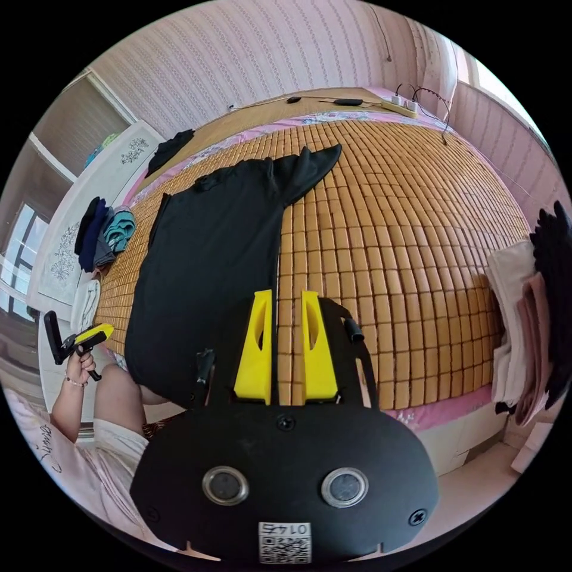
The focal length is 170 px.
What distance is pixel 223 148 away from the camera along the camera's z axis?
58.0 cm

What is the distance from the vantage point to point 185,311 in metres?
0.318

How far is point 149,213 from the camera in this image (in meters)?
0.579

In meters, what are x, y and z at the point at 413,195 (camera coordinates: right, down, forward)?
(0.274, -0.207, 0.262)

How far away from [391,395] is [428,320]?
0.125m

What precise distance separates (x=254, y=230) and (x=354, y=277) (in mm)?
216

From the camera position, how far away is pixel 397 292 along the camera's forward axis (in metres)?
0.222

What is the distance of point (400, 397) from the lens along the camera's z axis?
0.176m

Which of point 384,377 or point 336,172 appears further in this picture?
point 336,172

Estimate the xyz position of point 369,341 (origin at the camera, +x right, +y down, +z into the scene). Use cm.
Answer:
(11.9, 7.1, 21.5)

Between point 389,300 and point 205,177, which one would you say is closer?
point 389,300

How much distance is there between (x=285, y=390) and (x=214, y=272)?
26.0cm

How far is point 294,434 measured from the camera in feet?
0.132

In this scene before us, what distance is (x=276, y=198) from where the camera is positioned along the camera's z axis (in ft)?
1.116

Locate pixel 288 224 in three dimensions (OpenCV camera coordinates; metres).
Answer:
(0.003, -0.130, 0.313)

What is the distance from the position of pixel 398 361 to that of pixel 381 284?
11.9cm

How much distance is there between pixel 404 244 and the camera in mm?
239

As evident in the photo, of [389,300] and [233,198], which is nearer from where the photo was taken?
[389,300]

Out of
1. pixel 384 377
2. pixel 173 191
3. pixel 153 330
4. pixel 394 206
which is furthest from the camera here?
pixel 173 191

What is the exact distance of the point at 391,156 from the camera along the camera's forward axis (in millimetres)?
309

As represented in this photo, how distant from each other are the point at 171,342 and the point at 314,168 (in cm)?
51.5

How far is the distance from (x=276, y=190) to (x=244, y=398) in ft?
1.307

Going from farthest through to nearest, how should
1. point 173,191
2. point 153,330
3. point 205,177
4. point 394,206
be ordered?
1. point 173,191
2. point 205,177
3. point 153,330
4. point 394,206
